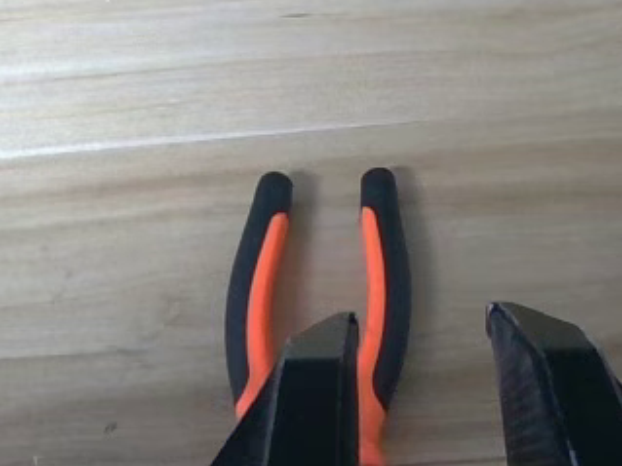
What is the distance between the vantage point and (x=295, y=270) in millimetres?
246

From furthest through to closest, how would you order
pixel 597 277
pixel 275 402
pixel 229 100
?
pixel 229 100
pixel 597 277
pixel 275 402

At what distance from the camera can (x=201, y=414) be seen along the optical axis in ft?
0.75

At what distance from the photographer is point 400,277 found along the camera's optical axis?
22.4 cm

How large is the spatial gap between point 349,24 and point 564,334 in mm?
244

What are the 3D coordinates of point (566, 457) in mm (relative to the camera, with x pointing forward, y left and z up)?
(66, -23, -20)

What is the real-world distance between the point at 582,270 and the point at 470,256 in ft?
0.12

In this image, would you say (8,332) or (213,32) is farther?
(213,32)

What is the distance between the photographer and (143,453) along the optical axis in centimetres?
22.5

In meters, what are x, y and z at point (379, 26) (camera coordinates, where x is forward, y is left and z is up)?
(0.304, -0.027, 0.081)

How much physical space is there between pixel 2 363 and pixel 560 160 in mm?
194

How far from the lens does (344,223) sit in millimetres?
255

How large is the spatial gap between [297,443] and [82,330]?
0.635 ft

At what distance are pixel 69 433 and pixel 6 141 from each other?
0.12 m

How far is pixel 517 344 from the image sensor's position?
3.32 inches

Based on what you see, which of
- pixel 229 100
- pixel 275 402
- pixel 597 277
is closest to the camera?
pixel 275 402

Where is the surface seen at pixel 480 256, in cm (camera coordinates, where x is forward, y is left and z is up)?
(24.4, -5.5, -0.8)

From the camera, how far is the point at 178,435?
0.740 feet

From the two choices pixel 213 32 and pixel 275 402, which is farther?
pixel 213 32

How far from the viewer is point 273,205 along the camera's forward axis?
242 mm

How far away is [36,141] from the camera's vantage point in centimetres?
29.4

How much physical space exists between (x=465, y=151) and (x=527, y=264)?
0.159 ft

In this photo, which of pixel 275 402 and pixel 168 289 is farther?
pixel 168 289
